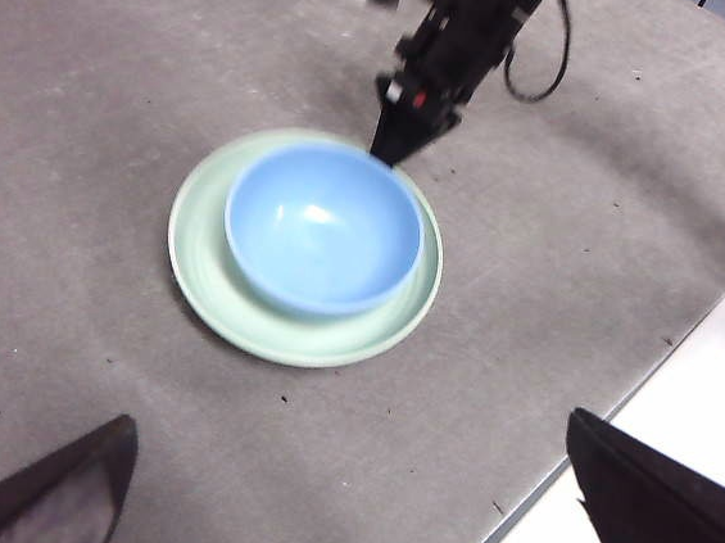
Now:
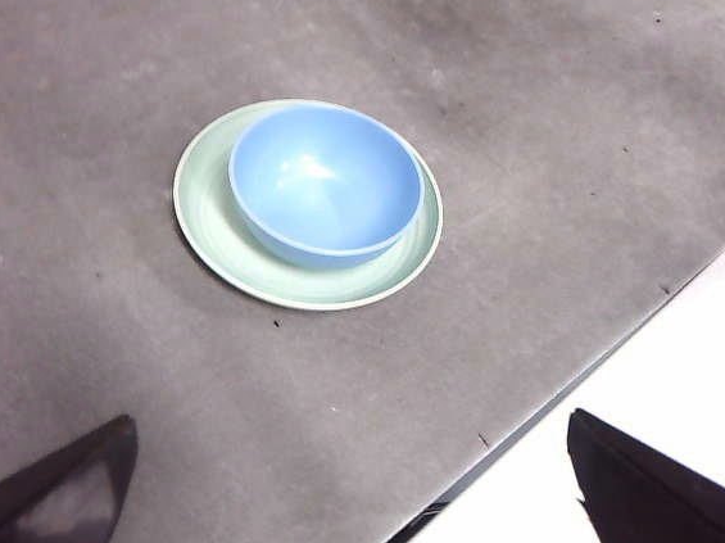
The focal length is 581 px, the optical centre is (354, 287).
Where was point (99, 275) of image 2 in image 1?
[110, 360]
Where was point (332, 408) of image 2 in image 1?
[344, 483]
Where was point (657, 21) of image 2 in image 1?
[637, 78]
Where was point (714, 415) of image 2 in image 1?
out of view
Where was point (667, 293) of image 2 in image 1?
[670, 344]
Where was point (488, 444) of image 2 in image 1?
[503, 512]
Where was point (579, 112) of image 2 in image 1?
[567, 171]
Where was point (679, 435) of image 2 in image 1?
hidden
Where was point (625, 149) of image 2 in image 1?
[615, 204]
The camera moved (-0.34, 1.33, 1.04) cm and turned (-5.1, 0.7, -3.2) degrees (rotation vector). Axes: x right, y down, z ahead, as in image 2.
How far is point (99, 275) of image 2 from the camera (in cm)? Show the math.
Same point in image 1: (110, 360)
Lens distortion: small
With the camera's turn undone = (110, 360) rotated by (5.1, -0.7, 3.2) degrees = (101, 294)
Disparity in y = 294 - 275 = 19 px
Pixels from centre = 294 - 287 = 7 px
Depth = (focal length * move down - pixels from centre * move ahead) / disparity = (581 * 1.33 - 7 * 1.04) / 19 = (772.73 - 7.28) / 19 = 765.45 / 19 = 40.3 cm
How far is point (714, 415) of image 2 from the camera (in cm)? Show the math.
Same point in image 1: out of view, so can't triangulate
Depth by eye ≈ 42.5 cm
